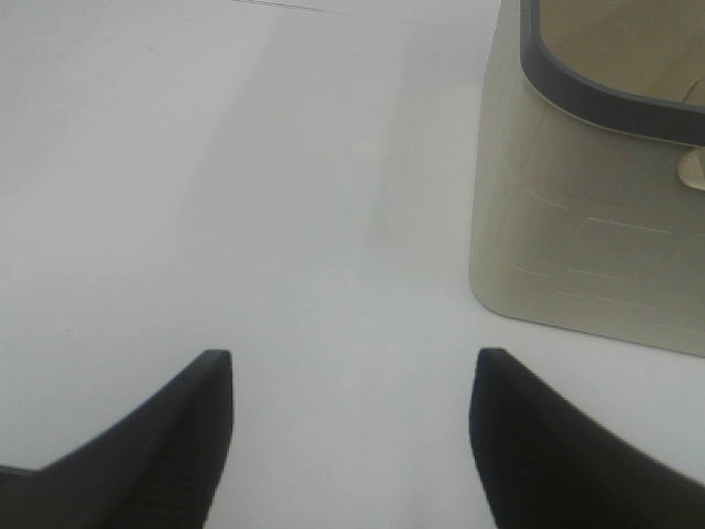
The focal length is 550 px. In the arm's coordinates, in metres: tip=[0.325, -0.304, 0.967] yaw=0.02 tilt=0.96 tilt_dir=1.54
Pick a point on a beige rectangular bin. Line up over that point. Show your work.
Beige rectangular bin: pixel (584, 243)
Where the gripper would land: below the image
Offset right in the image ~ 0.148 m
Offset up in the image ~ 0.136 m
Image right, in the arm's axes = (cos(yaw), sin(yaw)) = (cos(0.02), sin(0.02)) = (1.000, 0.020)
Image up, in the arm's axes = (-sin(yaw), cos(yaw)) = (-0.020, 1.000)
Move = offset right * image right + offset up * image up = 0.148 * (1.000, 0.020) + 0.136 * (-0.020, 1.000) = (0.145, 0.139) m
Target = tip + move = (0.325, -0.304) + (0.145, 0.139) = (0.470, -0.165) m
Distance to move = sqrt(0.145**2 + 0.139**2) = 0.201 m
Lined up before moving (within 0.02 m)? 0.201 >= 0.02, so no
